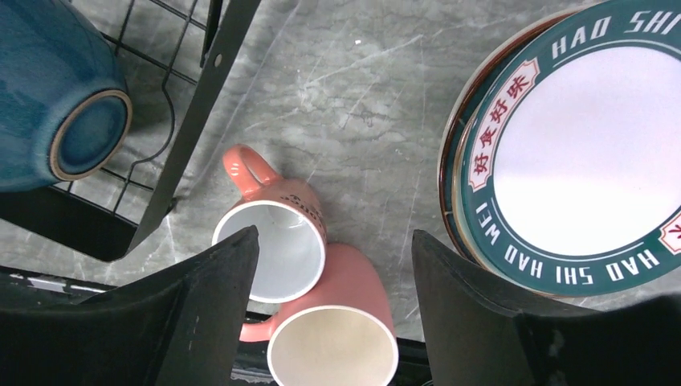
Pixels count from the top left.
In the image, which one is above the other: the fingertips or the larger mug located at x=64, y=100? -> the larger mug located at x=64, y=100
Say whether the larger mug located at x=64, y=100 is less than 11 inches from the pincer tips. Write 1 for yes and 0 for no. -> 1
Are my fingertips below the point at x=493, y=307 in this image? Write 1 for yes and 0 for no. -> 0
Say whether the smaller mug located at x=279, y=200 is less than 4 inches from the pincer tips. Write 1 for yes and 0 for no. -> 1
